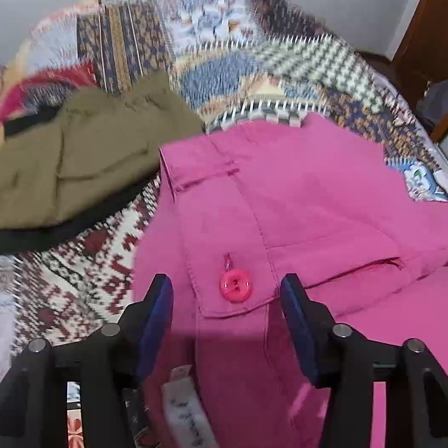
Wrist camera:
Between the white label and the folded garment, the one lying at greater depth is the folded garment.
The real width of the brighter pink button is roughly 1.6 centimeters.
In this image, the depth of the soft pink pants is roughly 14.2 centimeters.
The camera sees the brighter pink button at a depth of 11.8 centimeters.
